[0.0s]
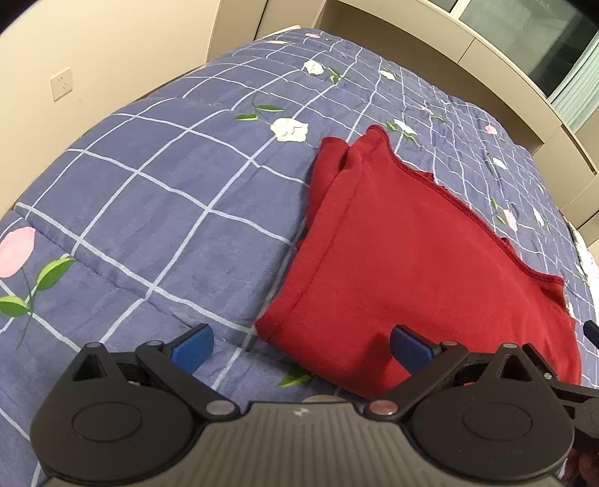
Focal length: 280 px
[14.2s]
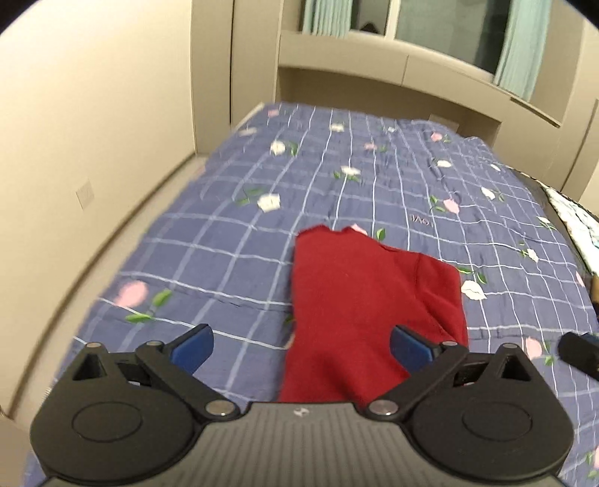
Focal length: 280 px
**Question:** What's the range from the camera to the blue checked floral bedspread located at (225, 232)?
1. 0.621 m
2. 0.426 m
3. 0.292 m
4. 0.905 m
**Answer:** 2

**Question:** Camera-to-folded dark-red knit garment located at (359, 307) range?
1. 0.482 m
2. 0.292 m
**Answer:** 2

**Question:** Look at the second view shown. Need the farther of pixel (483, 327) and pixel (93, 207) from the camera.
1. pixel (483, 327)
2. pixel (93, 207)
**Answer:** 2

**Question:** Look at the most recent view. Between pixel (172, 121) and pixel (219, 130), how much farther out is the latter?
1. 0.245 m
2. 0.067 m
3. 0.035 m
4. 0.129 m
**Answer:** 1

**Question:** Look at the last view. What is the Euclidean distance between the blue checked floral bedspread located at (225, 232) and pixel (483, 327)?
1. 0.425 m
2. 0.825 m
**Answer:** 1

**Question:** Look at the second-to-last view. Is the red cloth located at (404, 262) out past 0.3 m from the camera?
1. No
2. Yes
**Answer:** 1

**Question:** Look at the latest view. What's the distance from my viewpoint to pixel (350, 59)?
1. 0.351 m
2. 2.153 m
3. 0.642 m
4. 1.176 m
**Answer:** 4

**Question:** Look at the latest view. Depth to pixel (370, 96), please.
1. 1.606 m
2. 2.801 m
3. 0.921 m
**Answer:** 1

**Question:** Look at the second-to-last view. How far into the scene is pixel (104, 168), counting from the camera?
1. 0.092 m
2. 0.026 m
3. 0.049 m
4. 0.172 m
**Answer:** 4

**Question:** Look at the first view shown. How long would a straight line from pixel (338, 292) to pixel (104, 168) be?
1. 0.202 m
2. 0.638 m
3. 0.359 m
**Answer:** 1

